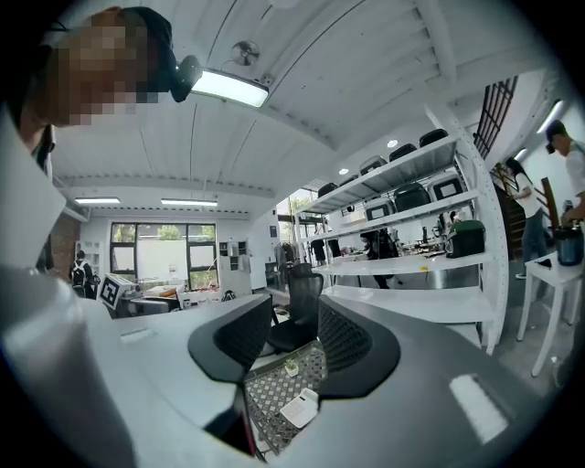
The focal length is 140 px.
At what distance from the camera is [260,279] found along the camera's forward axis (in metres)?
4.242

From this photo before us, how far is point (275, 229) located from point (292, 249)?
1002 mm

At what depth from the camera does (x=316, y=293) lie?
1.388m

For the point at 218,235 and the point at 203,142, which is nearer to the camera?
the point at 203,142

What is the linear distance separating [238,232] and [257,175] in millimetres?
2427

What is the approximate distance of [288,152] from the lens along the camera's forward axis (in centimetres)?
204.6

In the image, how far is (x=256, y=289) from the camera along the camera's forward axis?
410.1 cm

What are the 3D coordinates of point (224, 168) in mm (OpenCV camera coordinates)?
(-1228, -1060, 2170)

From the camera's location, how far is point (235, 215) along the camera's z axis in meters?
4.416

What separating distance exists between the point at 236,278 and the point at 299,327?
3140 millimetres

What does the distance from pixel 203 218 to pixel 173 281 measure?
83.95 inches

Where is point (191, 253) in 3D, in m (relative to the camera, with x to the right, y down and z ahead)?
(-3.208, 0.795, 3.689)

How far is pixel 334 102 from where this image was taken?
49.31 inches

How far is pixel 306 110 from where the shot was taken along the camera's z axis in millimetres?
1348

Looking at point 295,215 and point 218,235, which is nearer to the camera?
point 295,215

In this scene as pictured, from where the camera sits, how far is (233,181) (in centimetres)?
261.6

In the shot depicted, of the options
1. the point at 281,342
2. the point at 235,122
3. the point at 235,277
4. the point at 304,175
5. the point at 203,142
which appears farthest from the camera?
the point at 235,277
